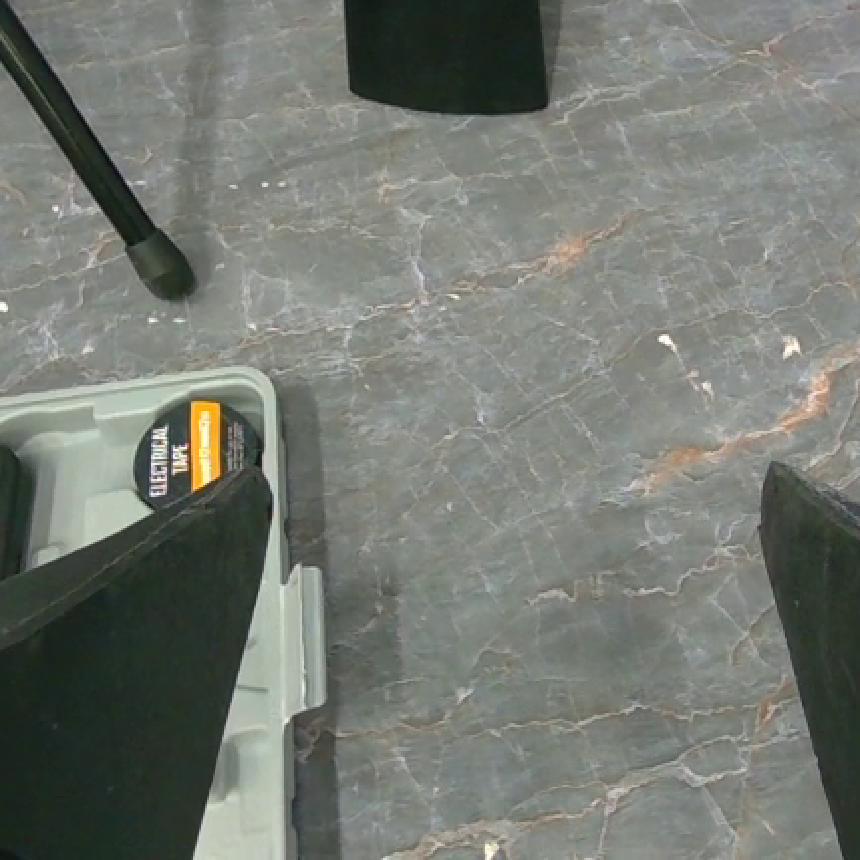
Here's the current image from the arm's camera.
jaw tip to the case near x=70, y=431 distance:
22.1 cm
